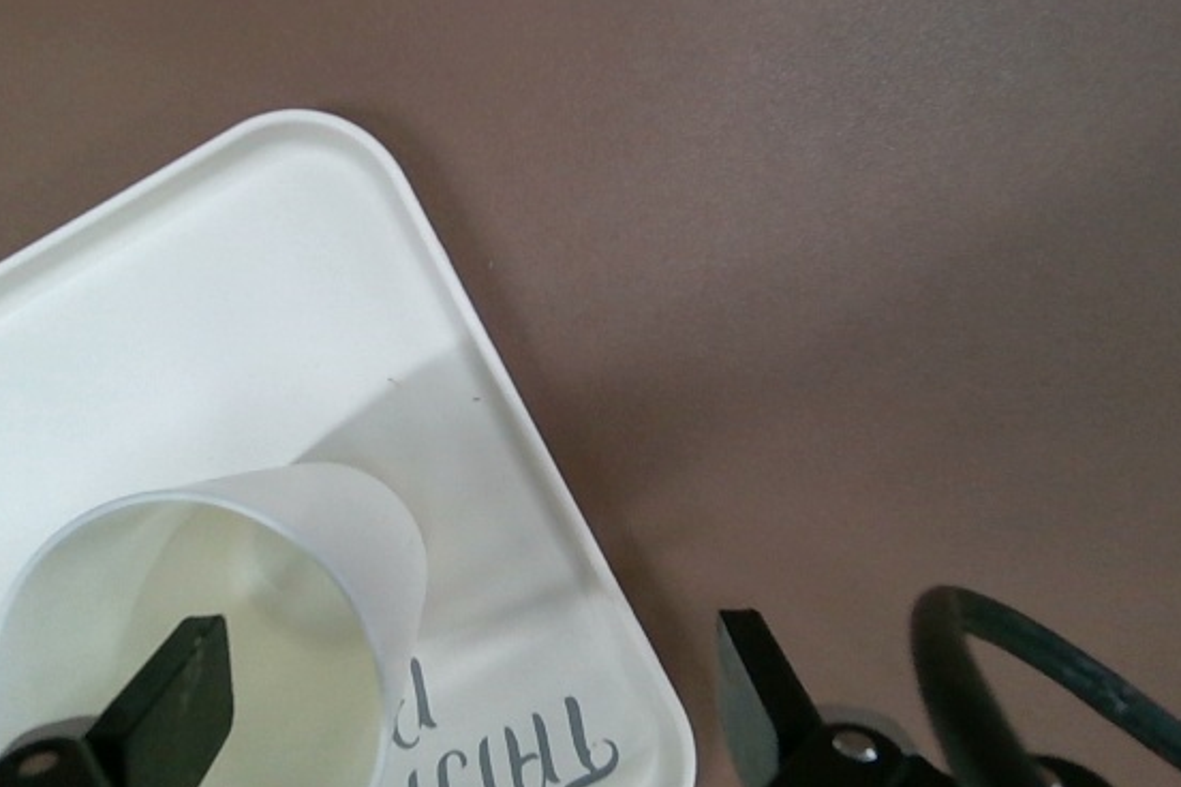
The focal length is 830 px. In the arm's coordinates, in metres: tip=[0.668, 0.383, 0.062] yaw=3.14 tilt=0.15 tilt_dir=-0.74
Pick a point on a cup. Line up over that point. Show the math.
Cup: at (315, 747)
Going straight down, the gripper lands at: (511, 539)
Error right in the image ≈ -0.040 m
Error up in the image ≈ -0.036 m
Image right, in the arm's axes = (cos(yaw), sin(yaw)) = (cos(3.14), sin(3.14)) = (-1.000, 0.002)
Image up, in the arm's axes = (-sin(yaw), cos(yaw)) = (-0.002, -1.000)
Move = error right * image right + error up * image up = -0.040 * (-1.000, 0.002) + (-0.036) * (-0.002, -1.000) = (0.040, 0.036) m
New position = tip + move = (0.668, 0.383) + (0.040, 0.036) = (0.708, 0.419) m
Distance to move = sqrt(0.040^2 + 0.036^2) = 0.054 m
Lined up to begin with (within 0.02 m)? 0.054 >= 0.02, so no
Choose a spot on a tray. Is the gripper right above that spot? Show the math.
Tray: at (257, 309)
Going straight down, the gripper lands at: (511, 539)
Error right in the image ≈ -0.070 m
Error up in the image ≈ 0.064 m
Image right, in the arm's axes = (cos(yaw), sin(yaw)) = (cos(3.14), sin(3.14)) = (-1.000, 0.002)
Image up, in the arm's axes = (-sin(yaw), cos(yaw)) = (-0.002, -1.000)
Move = error right * image right + error up * image up = -0.070 * (-1.000, 0.002) + 0.064 * (-0.002, -1.000) = (0.070, -0.064) m
New position = tip + move = (0.668, 0.383) + (0.070, -0.064) = (0.738, 0.319) m
Distance to move = sqrt(0.070^2 + (-0.064)^2) = 0.095 m
Lined up (within 0.02 m)? 0.095 >= 0.02, so no
